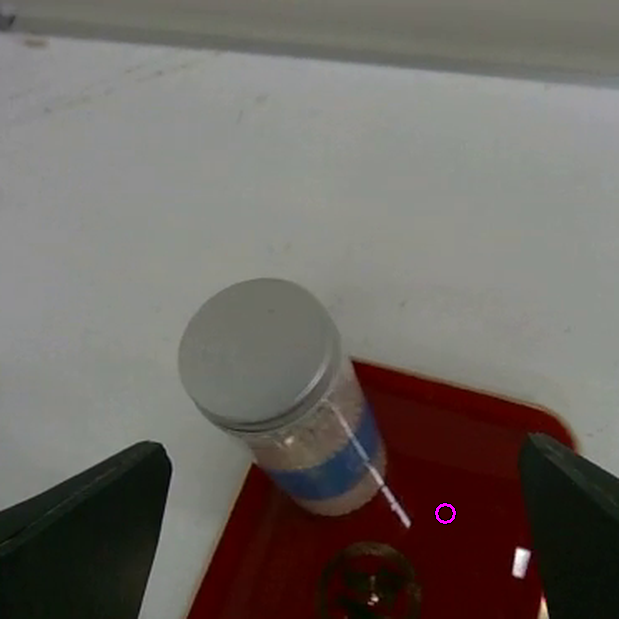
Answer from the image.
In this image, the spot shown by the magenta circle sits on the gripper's right.
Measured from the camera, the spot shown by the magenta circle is 347 mm away.
